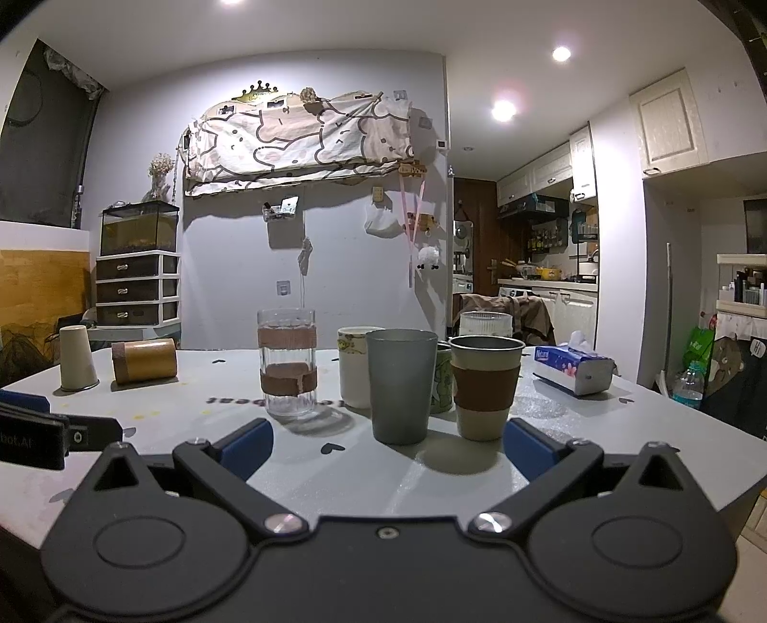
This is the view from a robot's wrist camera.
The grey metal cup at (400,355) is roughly six centimetres across.
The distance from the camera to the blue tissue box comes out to forty-nine centimetres.
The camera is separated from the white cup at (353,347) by forty-five centimetres.
